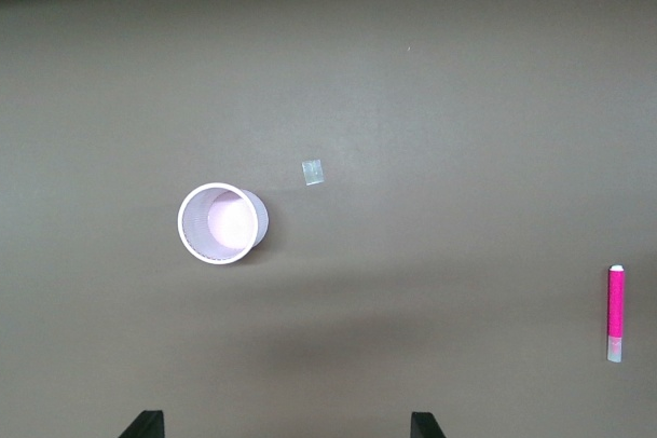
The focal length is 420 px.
Q: Which way should I jog the tool to line it up with the pink cup located at (221, 223), left or right?
a) left b) right
A: a
Q: Looking down the gripper's axis, how far ahead of the tips is the pink cup located at (221, 223)?
a) 15.9 inches b) 11.3 inches
A: a
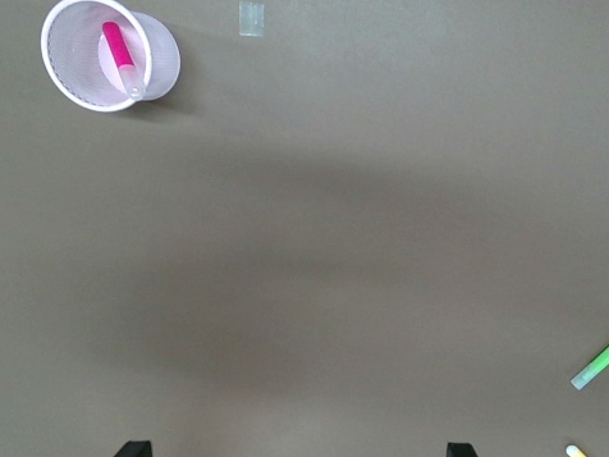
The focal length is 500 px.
Q: Which way should I jog the tool to line it up with the pink cup located at (164, 62), left or right?
a) right b) left
A: b
Q: Looking down the gripper's axis, how far ahead of the tips is the pink cup located at (164, 62)?
a) 19.0 inches b) 12.5 inches
A: b
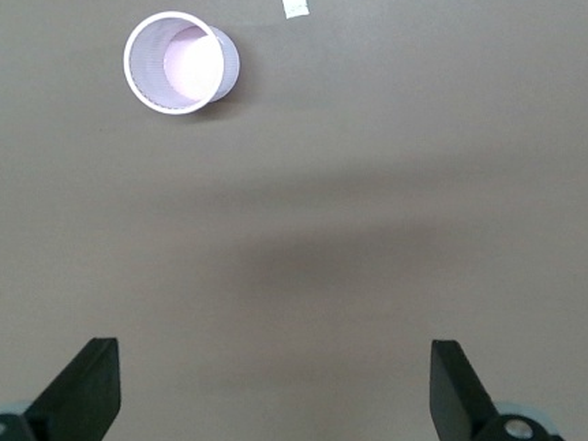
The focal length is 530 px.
Q: Looking down the gripper's axis, how far ahead of the tips is the small paper scrap located at (295, 3)?
a) 28.2 inches b) 15.9 inches c) 88.9 inches d) 50.1 inches
A: b
